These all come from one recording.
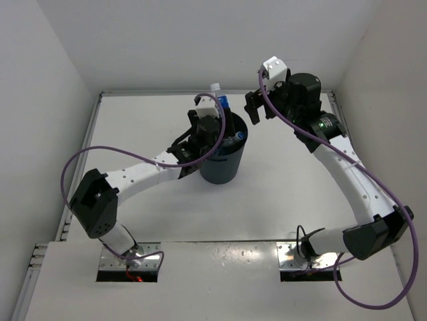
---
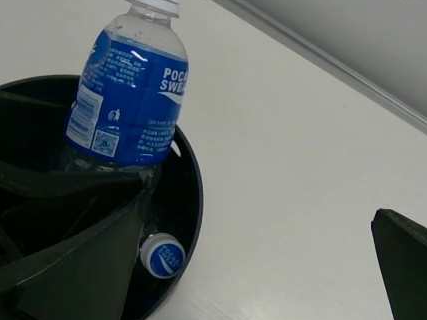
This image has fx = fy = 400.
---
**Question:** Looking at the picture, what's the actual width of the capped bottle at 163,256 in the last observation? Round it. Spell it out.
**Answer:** Four centimetres.

